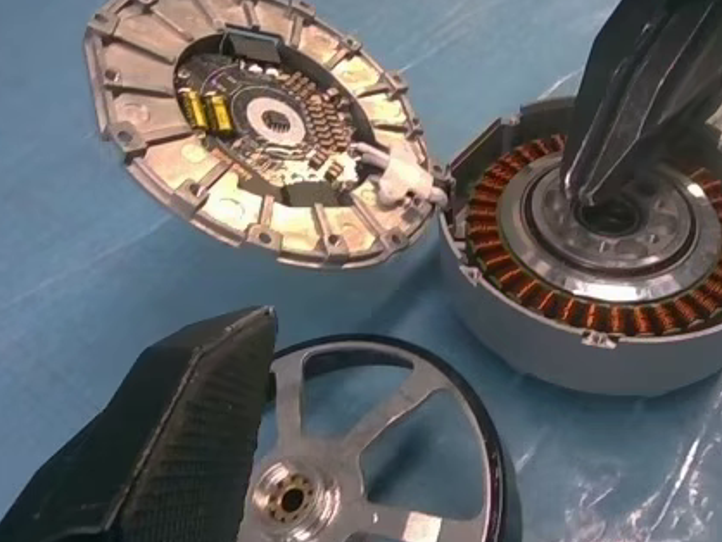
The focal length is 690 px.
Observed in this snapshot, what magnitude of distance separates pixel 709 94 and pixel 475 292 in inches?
2.85

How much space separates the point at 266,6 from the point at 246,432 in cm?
13.7

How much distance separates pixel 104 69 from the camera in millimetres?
149

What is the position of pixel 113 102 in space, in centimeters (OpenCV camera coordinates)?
(-5.1, -3.5, 14.5)

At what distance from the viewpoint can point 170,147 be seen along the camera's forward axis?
146mm

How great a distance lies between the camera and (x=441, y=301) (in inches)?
8.43

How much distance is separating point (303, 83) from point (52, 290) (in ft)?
0.386

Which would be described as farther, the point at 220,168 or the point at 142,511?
the point at 220,168

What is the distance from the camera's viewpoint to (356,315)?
0.214 metres

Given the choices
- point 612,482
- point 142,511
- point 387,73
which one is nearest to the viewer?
point 142,511

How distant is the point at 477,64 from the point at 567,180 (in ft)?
0.516

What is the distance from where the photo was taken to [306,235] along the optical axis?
152mm

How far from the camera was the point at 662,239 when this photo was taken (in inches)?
6.72

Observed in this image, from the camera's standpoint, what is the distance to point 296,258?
0.146m

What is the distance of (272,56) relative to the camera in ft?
0.605

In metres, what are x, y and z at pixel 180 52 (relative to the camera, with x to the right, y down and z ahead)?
(-0.042, -0.052, 0.165)

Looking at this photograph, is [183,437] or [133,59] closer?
[183,437]

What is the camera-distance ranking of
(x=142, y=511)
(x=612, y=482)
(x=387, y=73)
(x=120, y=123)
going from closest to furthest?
(x=142, y=511) → (x=120, y=123) → (x=612, y=482) → (x=387, y=73)

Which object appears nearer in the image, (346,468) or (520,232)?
(346,468)

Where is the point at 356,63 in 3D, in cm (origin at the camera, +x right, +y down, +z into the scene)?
(-0.1, -6.1, 19.9)

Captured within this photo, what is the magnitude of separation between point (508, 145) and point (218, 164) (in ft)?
0.311

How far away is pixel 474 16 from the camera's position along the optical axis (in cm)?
33.3

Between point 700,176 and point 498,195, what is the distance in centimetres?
5.7
